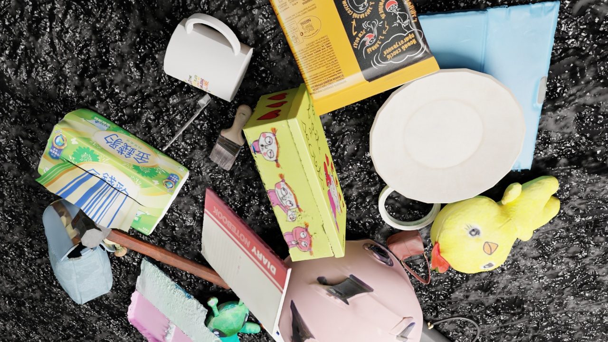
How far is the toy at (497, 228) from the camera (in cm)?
62.9
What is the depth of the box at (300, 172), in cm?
60.4
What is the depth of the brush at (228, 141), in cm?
62.4
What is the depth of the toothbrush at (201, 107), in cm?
54.6
